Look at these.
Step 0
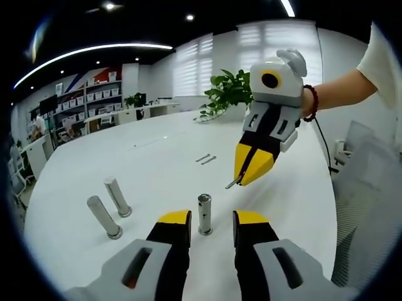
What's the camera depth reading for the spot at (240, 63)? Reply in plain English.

The distance between the lens and the spot at (240, 63) is 2.23 m.

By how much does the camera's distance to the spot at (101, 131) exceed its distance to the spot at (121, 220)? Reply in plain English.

From the viewpoint, the spot at (101, 131) is farther than the spot at (121, 220) by approximately 0.53 m.

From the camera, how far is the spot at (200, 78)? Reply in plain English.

The photo places the spot at (200, 78) at a depth of 3.08 m.

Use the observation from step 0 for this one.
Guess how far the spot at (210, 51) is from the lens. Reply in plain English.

By my estimate, the spot at (210, 51) is 2.58 m from the camera.

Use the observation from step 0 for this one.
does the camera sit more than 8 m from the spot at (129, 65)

No

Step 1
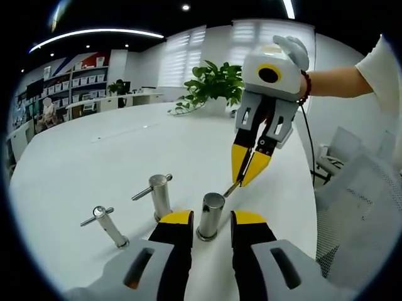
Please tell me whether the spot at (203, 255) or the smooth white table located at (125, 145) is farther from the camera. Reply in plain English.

Seen from the camera, of the spot at (203, 255) and the smooth white table located at (125, 145) the further one is the smooth white table located at (125, 145).

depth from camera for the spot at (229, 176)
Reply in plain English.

The estimated depth of the spot at (229, 176) from the camera is 0.26 m.

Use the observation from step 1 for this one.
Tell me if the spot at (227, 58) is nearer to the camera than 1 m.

No

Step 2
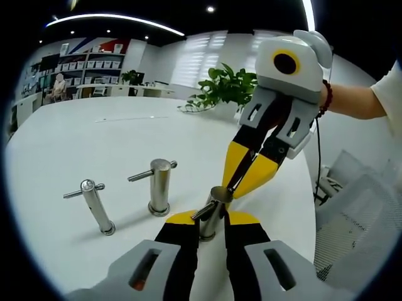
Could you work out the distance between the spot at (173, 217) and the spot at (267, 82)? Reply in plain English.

Taking depth into account, the spot at (173, 217) and the spot at (267, 82) are 0.16 m apart.

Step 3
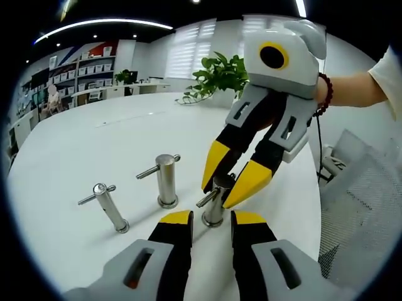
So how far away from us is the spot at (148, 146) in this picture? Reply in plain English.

The depth of the spot at (148, 146) is 0.26 m.

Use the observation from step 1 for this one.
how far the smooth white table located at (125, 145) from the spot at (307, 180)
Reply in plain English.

The real-world distance between the smooth white table located at (125, 145) and the spot at (307, 180) is approximately 0.50 m.

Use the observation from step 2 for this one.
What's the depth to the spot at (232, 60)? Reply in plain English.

The spot at (232, 60) sits 2.35 m from the camera.

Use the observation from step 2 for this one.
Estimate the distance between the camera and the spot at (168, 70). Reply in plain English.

Seen from the camera, the spot at (168, 70) lies at a depth of 3.72 m.

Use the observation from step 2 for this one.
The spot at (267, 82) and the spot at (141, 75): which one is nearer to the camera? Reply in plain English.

Of the spot at (267, 82) and the spot at (141, 75), the shallower in depth is the spot at (267, 82).

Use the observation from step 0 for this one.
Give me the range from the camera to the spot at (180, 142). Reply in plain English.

Along the camera's viewing axis, the spot at (180, 142) is 0.46 m out.

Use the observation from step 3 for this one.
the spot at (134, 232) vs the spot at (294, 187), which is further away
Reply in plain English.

Of the spot at (134, 232) and the spot at (294, 187), the more remote from the camera is the spot at (294, 187).

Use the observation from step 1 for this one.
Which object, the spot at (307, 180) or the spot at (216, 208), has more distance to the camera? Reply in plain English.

From the camera's viewpoint, the farther of the spot at (307, 180) and the spot at (216, 208) is the spot at (307, 180).

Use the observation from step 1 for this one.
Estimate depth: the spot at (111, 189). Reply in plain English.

From the lens, the spot at (111, 189) is about 0.17 m away.

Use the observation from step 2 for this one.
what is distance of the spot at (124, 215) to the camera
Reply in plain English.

The distance between the lens and the spot at (124, 215) is 0.11 m.

